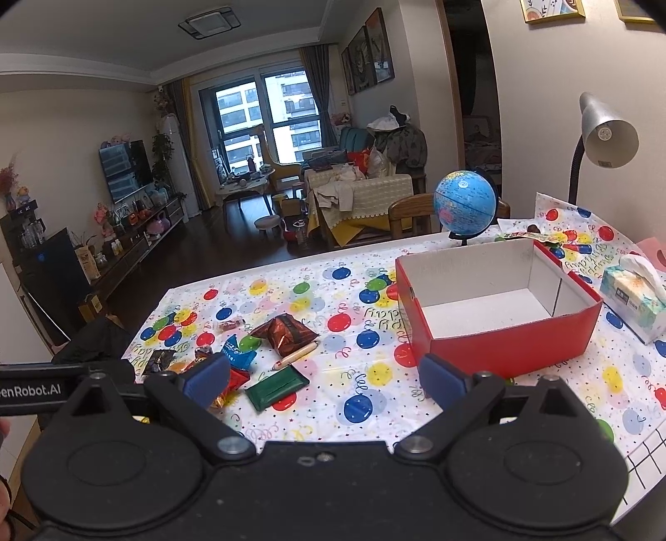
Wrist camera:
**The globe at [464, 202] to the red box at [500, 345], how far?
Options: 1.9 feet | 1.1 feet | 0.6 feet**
1.1 feet

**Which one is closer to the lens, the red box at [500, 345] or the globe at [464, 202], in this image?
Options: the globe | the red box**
the red box

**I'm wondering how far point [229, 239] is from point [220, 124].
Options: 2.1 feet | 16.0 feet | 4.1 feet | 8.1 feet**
8.1 feet

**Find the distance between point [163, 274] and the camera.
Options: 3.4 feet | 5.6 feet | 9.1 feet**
9.1 feet

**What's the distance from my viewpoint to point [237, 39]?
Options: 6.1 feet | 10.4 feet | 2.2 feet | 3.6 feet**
10.4 feet

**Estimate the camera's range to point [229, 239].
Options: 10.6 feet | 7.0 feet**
10.6 feet

